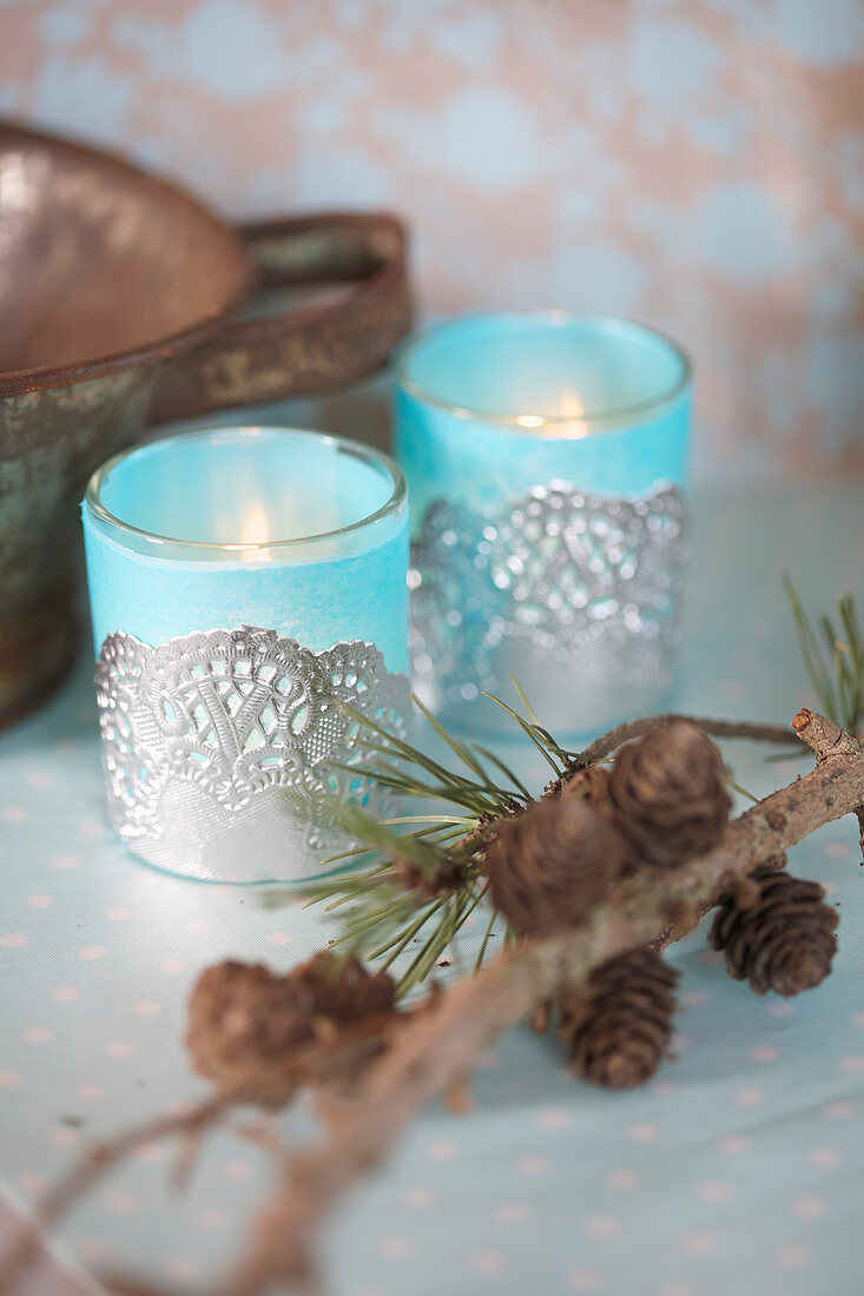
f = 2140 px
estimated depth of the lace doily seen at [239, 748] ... 43 centimetres
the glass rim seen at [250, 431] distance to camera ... 48 centimetres
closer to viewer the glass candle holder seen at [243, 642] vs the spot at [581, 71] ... the glass candle holder seen at [243, 642]
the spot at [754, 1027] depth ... 40 centimetres
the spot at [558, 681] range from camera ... 49 centimetres
